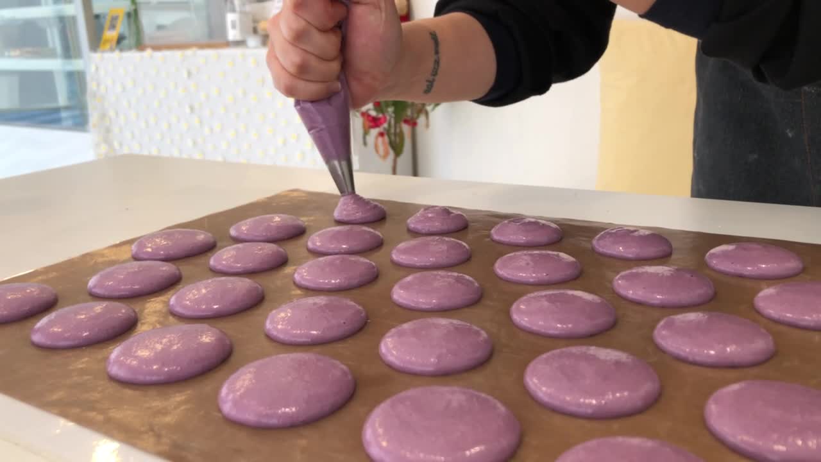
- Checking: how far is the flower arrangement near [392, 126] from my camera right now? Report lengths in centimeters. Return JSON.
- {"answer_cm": 275.0}
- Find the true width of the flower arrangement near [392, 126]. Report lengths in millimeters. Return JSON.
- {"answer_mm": 220}
